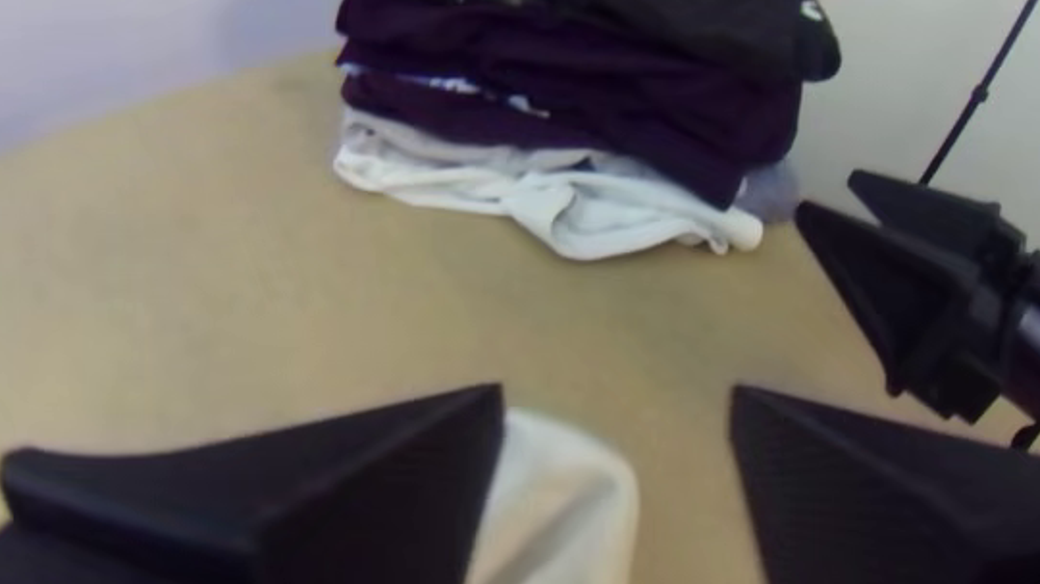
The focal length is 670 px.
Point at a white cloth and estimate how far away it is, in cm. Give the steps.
Pixel: (605, 212)
Edge pixels: (337, 155), (760, 240)
Span in the image = sqrt((760 - 337)**2 + (240 - 155)**2) = 431 px
Actual span ~ 29.7 cm
Depth = focal length * actual span / span in the image = 670 * 29.7 / 431 = 46.2 cm
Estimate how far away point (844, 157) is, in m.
1.833
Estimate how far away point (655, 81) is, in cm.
40.1
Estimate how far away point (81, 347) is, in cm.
26.8
